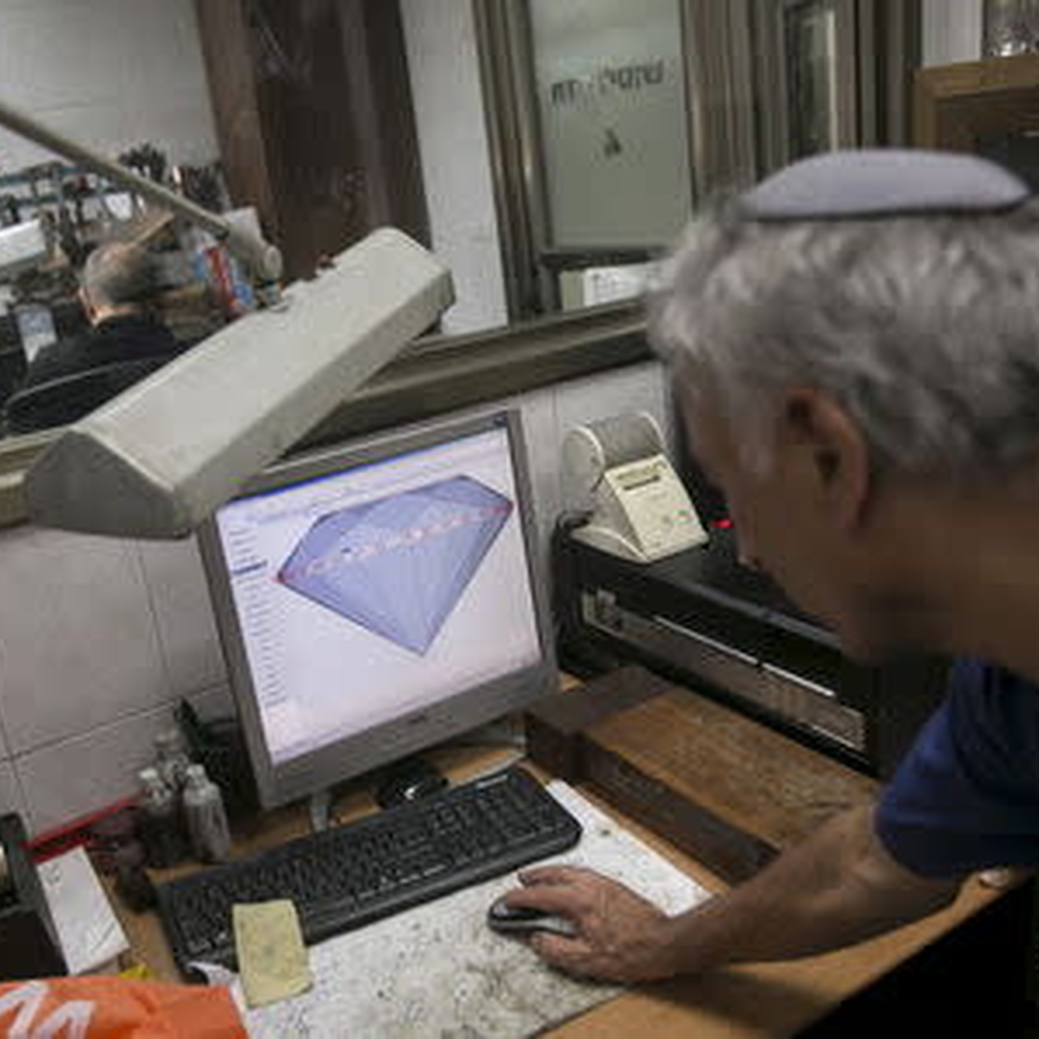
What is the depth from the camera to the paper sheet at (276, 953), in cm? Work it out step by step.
Edges: (265, 901), (278, 1002)
Real span across the line of sight: about 10.5 cm
Span in the image = sqrt((278 - 265)^2 + (1002 - 901)^2) = 102 px
Focal length: about 1080 px
Distance = focal length * real span / span in the image = 1080 * 10.5 / 102 = 111.2 cm
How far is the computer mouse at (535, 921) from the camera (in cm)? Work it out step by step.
Edges: (486, 914), (573, 933)
Real span across the line of sight: about 9.1 cm
Span in the image = sqrt((573 - 486)^2 + (933 - 914)^2) = 89 px
Distance = focal length * real span / span in the image = 1080 * 9.1 / 89 = 110.4 cm
